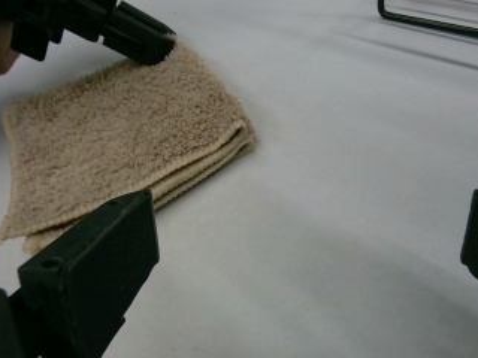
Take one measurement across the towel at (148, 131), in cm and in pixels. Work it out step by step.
Real span ≈ 13.1 cm
Edges: (10, 184), (235, 98)
Apparent span = sqrt((235 - 10)^2 + (184 - 98)^2) = 241 px
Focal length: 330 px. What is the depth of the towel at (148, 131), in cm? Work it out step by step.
Depth = focal length * real span / apparent span = 330 * 13.1 / 241 = 17.9 cm
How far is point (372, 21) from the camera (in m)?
0.216
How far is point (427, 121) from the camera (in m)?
0.161
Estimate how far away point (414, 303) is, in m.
0.117
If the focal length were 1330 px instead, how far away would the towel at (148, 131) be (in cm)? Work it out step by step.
Depth = focal length * real span / apparent span = 1330 * 13.1 / 241 = 72.3 cm
